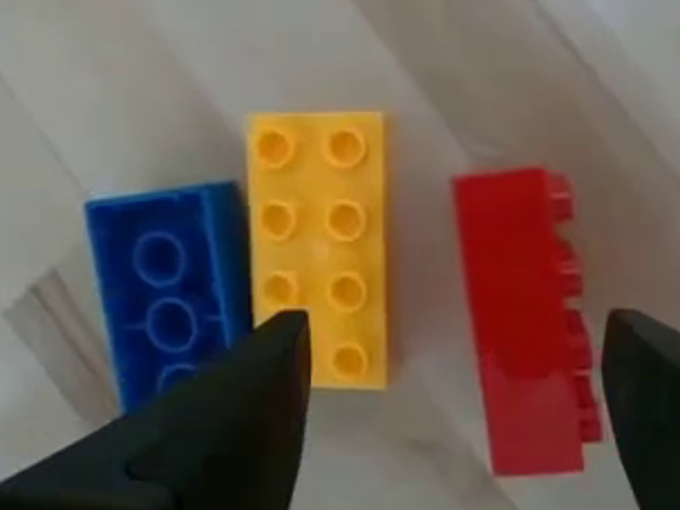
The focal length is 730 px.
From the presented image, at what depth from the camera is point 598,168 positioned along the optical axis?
0.17 meters

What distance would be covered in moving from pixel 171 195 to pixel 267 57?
4.4cm

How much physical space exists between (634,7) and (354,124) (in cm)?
7.0

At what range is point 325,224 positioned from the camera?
0.16m

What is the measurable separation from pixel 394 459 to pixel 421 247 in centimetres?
5.6

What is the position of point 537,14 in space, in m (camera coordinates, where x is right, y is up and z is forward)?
(0.047, 0.056, 0.165)

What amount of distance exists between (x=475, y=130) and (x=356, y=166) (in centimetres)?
3.3

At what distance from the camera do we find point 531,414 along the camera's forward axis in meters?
0.14

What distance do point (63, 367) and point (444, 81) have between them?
0.430ft

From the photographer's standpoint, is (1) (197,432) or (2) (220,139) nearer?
(1) (197,432)

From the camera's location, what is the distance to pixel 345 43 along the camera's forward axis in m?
0.18

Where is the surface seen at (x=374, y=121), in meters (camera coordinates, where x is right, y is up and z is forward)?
(0.008, 0.029, 0.159)

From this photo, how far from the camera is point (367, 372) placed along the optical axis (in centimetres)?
16.6

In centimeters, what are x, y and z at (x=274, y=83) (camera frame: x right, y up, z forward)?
(-1.6, 4.3, 18.3)

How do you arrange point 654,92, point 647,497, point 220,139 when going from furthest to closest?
point 220,139
point 654,92
point 647,497

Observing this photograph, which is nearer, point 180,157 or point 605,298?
point 605,298

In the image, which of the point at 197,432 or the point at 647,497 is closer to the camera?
the point at 197,432

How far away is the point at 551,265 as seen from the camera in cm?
13.9

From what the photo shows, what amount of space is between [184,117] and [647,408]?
0.14 m

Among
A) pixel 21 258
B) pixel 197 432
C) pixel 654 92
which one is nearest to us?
pixel 197 432

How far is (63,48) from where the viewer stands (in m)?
0.20

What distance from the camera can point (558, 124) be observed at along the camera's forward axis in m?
0.17

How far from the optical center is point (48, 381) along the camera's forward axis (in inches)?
8.35
